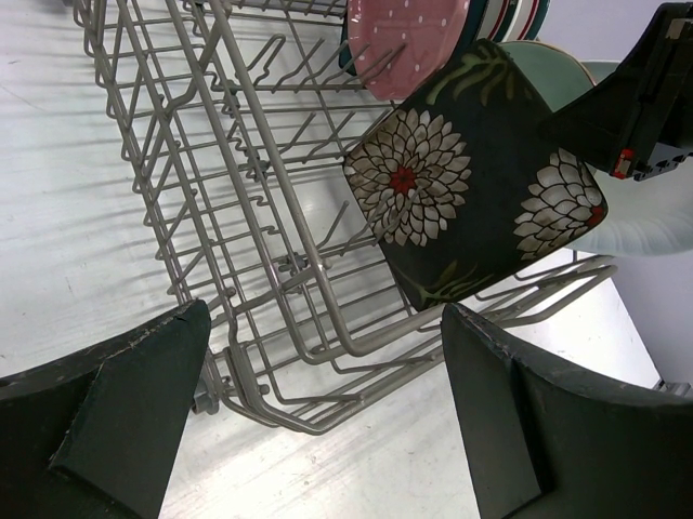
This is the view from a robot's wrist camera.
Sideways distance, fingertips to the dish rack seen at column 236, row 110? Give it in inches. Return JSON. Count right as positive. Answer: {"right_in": -3.7}
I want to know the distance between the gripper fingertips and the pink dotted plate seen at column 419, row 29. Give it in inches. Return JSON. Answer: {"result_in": 14.5}
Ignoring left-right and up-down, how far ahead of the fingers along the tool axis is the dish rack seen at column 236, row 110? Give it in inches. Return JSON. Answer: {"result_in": 11.4}
